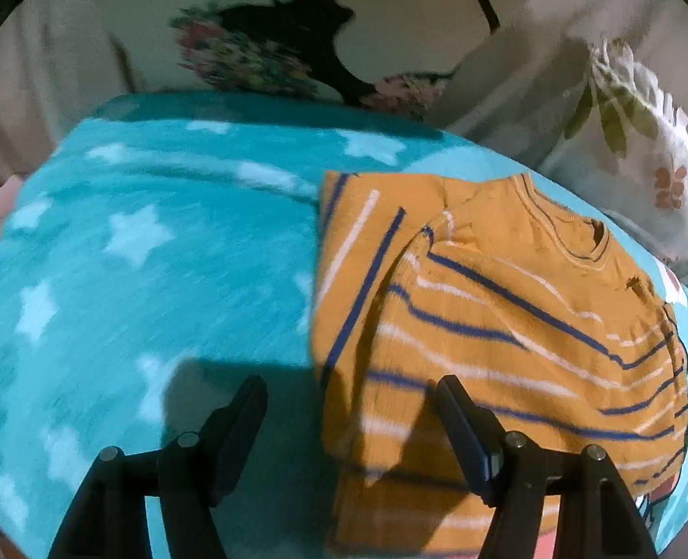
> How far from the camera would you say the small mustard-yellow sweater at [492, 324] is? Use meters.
Somewhere near 0.144 meters.
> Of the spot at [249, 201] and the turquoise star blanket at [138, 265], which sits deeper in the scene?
Probably the spot at [249, 201].
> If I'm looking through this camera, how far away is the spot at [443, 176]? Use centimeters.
I'd estimate 21.9 centimeters.
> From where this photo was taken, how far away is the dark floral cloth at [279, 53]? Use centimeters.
Somewhere near 17.8 centimeters.
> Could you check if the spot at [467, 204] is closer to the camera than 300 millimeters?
yes
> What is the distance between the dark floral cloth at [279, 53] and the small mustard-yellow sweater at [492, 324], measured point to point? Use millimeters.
I get 240 millimeters.
